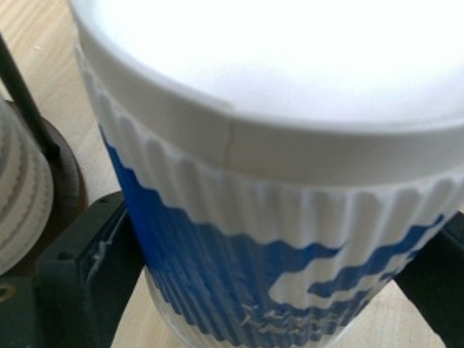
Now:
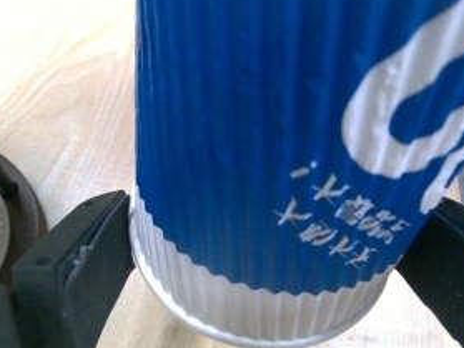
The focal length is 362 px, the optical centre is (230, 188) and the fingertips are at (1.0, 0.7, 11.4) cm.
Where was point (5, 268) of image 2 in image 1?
[48, 229]
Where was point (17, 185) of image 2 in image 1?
[59, 147]
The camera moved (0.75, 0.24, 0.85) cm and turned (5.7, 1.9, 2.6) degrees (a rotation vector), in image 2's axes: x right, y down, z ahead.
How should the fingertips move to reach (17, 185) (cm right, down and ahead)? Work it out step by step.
Same point in image 1: (59, 147)
Lens distortion: small
Without the rotation = (59, 147) rotated by (-5.7, -1.9, -2.6) degrees = (44, 191)
Shift in x = 44 - 17 = 27 px
Pixels from centre = 44 - 230 = -186 px
Depth = (focal length × move right - pixels from centre × move ahead) / shift = (362 × 0.75 - (-186) × 0.85) / 27 = (271.5 - (-158.1)) / 27 = 429.6 / 27 = 15.9 cm
Right of the camera = (x - centre x) × depth / focal length = (17 - 230) × 15.9 / 362 = -9.4 cm
Down from the camera = (y - centre y) × depth / focal length = (185 - 188) × 15.9 / 362 = -0.1 cm
From the fingertips = (right, down, depth) - fingertips = (-9.4, -0.1, 15.9) - (1.0, 0.7, 11.4) = (-10.4, -0.8, 4.5) cm
Between the fingers? no
